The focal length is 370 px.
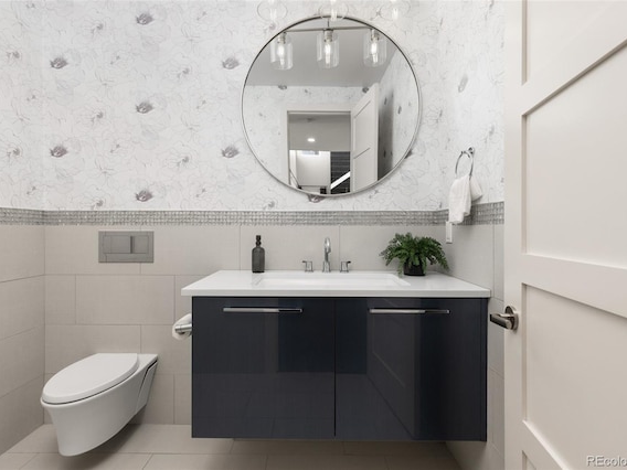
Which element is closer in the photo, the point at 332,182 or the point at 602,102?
the point at 602,102

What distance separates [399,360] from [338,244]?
0.78m

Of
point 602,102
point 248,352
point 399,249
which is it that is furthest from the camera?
point 399,249

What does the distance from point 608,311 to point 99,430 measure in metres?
1.85

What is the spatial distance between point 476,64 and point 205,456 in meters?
2.16

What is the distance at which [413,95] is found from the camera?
6.64 feet

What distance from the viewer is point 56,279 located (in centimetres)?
200

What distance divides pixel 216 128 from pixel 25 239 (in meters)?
1.15

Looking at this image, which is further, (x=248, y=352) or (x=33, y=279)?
(x=33, y=279)

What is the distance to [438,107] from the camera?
6.57 feet

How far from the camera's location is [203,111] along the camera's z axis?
79.6 inches

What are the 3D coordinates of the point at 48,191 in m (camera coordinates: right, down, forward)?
(-1.47, -0.24, 2.01)

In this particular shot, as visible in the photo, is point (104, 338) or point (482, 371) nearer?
point (482, 371)

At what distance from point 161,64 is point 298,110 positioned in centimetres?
80

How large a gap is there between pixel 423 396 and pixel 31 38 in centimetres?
259

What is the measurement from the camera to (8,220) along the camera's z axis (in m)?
1.78

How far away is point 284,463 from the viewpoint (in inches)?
67.4

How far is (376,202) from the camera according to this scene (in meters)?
2.05

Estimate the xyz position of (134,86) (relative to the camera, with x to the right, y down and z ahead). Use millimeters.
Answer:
(-989, -818, 2001)

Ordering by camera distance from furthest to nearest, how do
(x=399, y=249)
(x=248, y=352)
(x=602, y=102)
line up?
1. (x=399, y=249)
2. (x=248, y=352)
3. (x=602, y=102)

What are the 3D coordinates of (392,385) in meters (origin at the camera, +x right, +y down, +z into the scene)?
(0.30, 0.58, 1.42)

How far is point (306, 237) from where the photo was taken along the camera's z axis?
2.04 m

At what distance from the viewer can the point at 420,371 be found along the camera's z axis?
1421mm
